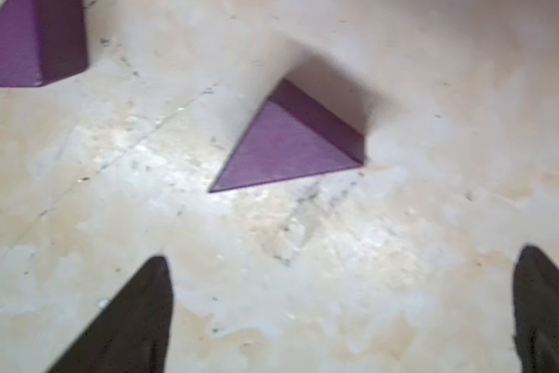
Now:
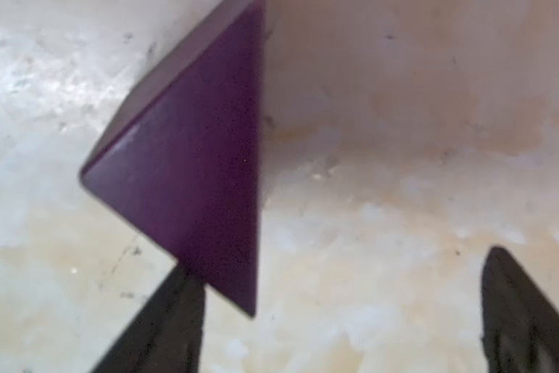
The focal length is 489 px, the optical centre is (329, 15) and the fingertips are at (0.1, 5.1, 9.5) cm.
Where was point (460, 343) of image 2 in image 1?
[482, 336]
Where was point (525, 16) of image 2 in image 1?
[518, 112]
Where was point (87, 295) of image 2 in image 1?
[254, 252]
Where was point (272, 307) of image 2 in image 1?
[359, 282]
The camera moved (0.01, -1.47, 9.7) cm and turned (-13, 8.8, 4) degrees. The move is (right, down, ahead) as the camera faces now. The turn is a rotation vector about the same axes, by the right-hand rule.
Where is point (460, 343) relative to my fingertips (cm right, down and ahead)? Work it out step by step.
Match in image 1: (482, 336)
Lens distortion: small
Corrected for the turn = (482, 336) rotated by (13, -8.8, -4) degrees = (406, 181)
Disparity in y = 181 − 343 = -162 px
Pixels from centre = 181 − 15 = 166 px
Depth = (focal length × move down − pixels from centre × move ahead) / disparity = (489 × (-1.47) − 166 × 9.7) / (-162) = (-718.83 − 1610.2) / (-162) = -2329.03 / (-162) = 14.4 cm
Right of the camera ≈ 3.9 cm
Down from the camera ≈ 9.0 cm
Offset = (right, down, depth) − fingertips = (3.9, 9.0, 14.4) − (0.1, 5.1, 9.5) = (3.8, 3.9, 4.9) cm
Would closing now pinch that exact spot? no
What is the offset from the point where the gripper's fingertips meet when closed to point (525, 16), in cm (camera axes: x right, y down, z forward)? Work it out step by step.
Match in image 1: (518, 112)
Lens distortion: small
Corrected for the turn = (518, 112) rotated by (13, -8.8, -4) degrees = (436, -12)
Disparity in x = 436 − 525 = -89 px
Pixels from centre = 436 − 329 = 107 px
Depth = (focal length × move right − pixels from centre × move ahead) / disparity = (489 × 0.01 − 107 × 9.7) / (-89) = (4.89 − 1037.9) / (-89) = -1033.01 / (-89) = 11.6 cm
Right of the camera = (x − centre x) × depth / focal length = (525 − 329) × 11.6 / 489 = 4.6 cm
Down from the camera = (y − centre y) × depth / focal length = (16 − 15) × 11.6 / 489 = 0.0 cm
Offset = (right, down, depth) − fingertips = (4.6, 0.0, 11.6) − (0.1, 5.1, 9.5) = (4.5, -5.1, 2.1) cm
Would closing now pinch that exact spot? no
